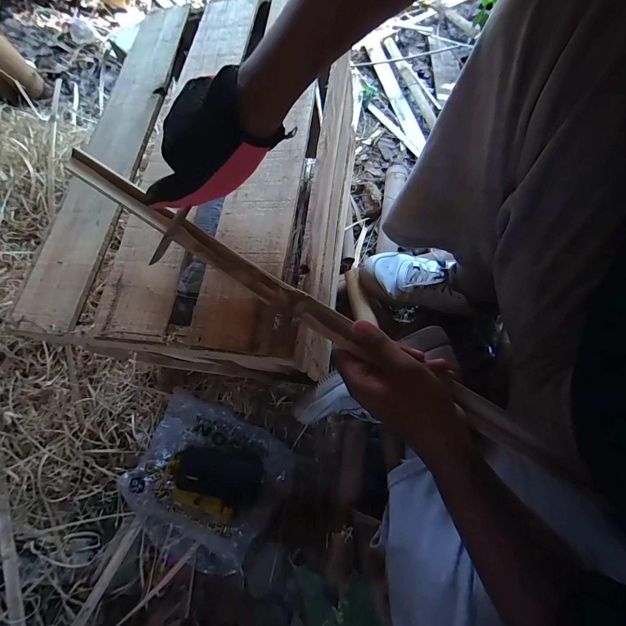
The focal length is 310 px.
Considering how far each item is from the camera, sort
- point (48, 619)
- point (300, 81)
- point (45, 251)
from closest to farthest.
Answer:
point (300, 81), point (45, 251), point (48, 619)

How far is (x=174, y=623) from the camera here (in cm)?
57.2

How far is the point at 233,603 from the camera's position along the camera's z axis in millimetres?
580

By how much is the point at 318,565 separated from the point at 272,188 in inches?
24.35

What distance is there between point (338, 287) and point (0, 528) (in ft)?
2.668

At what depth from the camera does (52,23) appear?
1071 mm

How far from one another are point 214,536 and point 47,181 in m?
0.859

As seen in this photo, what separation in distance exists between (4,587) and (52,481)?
7.33 inches

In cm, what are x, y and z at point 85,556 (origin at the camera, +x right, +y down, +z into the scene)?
(-45.1, 47.9, 61.4)

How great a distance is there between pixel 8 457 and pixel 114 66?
120.8cm

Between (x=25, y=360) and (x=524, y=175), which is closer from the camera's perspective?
(x=524, y=175)

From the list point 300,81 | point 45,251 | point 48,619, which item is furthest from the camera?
point 48,619

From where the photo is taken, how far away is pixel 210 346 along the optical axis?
32.4 centimetres

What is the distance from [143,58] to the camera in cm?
49.4

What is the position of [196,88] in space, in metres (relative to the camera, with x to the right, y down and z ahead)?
(-0.108, -0.209, 0.283)

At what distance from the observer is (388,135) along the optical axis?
2.972ft

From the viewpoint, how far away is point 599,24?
19.2 centimetres

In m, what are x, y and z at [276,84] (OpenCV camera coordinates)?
(-0.032, -0.197, 0.265)

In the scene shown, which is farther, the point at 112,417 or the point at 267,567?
the point at 112,417

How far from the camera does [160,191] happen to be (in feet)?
1.012

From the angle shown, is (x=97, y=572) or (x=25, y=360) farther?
(x=25, y=360)

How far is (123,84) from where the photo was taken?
0.488 m

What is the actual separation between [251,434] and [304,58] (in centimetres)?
60.7
